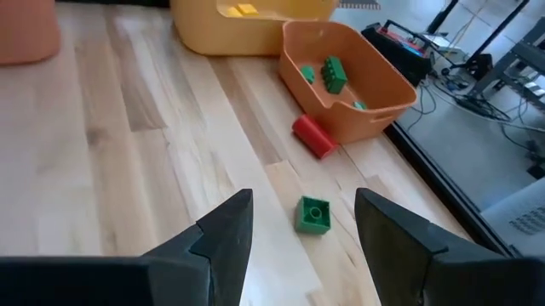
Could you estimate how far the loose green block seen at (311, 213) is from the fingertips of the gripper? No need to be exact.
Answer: Something like 19 centimeters.
